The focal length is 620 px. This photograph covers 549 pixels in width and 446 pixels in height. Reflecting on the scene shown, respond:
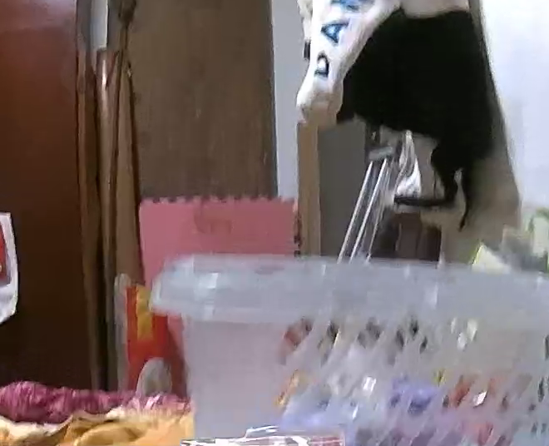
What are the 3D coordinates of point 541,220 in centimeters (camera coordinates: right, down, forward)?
(55.4, -2.9, 122.0)

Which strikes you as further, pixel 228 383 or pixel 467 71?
pixel 467 71

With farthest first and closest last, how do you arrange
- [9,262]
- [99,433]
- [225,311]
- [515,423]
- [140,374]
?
1. [140,374]
2. [9,262]
3. [99,433]
4. [515,423]
5. [225,311]

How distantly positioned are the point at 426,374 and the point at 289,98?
287.8 centimetres

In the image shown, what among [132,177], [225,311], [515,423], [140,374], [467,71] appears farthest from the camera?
[132,177]

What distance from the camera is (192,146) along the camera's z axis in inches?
116.55

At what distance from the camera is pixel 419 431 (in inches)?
10.85

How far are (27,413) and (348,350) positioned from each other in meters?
1.078

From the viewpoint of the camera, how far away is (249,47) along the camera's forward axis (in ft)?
9.913

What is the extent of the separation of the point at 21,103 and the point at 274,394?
235.0 cm

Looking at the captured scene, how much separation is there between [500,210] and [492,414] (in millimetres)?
1233

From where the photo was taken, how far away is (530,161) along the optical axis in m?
1.310

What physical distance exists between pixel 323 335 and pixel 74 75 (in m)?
2.339

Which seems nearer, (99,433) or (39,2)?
(99,433)

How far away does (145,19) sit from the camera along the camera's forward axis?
2.932m

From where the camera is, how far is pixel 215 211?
9.454 ft

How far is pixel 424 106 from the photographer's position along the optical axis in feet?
4.576

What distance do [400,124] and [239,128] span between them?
5.560ft

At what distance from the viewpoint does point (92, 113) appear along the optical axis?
8.508 ft

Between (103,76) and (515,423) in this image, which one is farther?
(103,76)

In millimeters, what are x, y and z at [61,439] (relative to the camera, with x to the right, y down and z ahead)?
(-402, 393, 1067)

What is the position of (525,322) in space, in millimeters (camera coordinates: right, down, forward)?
(114, 40, 265)

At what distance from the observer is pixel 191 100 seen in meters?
2.964
